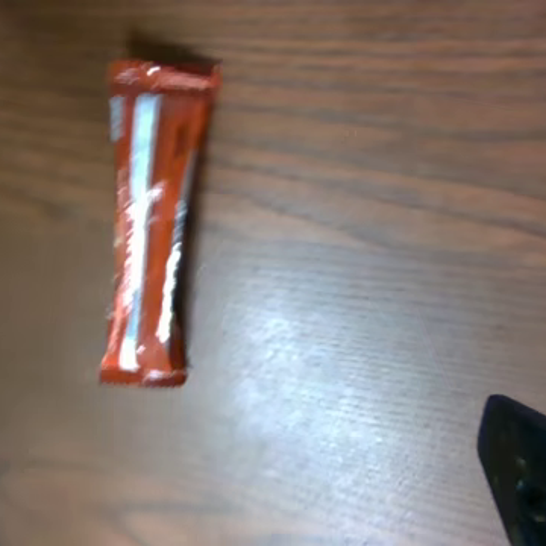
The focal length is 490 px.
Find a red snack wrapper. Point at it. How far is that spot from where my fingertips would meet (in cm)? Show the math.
Where the fingertips would meet: at (217, 451), depth ≈ 9.5 cm
Red snack wrapper: at (160, 100), depth ≈ 22.2 cm
Ahead = object depth − fingertip depth = 22.2 − 9.5 = 12.7 cm
Right of the fingertips ≈ -2.6 cm
Down from the fingertips ≈ -11.2 cm
Total distance = √(ahead² + right² + down²) = √(12.7² + (-2.6)² + (-11.2)²) = 17.1 cm
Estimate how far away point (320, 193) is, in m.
0.230
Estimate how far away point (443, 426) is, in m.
0.248
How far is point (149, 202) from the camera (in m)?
0.234
